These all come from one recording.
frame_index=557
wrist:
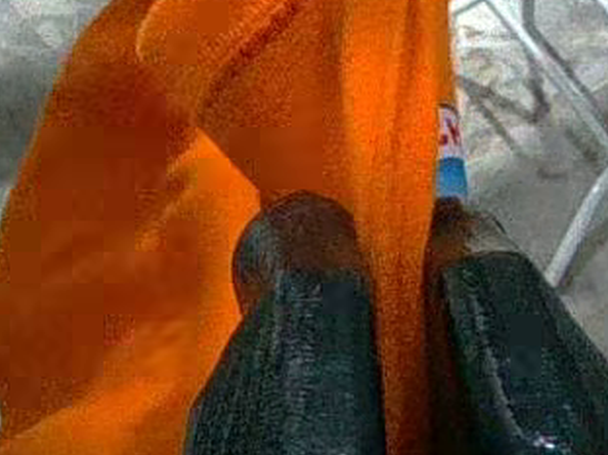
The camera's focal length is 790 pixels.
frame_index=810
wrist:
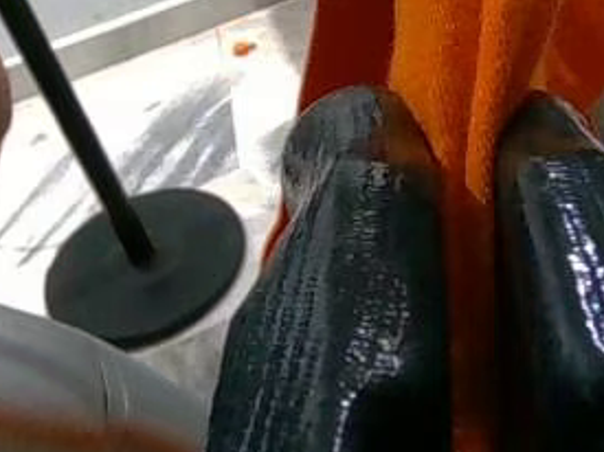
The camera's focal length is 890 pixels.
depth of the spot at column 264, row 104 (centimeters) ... 154.1
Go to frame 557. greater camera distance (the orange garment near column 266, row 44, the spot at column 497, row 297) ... orange garment near column 266, row 44
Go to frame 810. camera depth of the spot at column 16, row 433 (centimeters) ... 41.6
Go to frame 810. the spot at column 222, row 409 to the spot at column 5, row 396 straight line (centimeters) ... 37.6
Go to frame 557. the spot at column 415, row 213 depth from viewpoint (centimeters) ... 7.7
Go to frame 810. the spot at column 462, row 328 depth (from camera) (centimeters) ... 7.3
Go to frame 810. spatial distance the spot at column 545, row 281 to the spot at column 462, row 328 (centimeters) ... 1.2
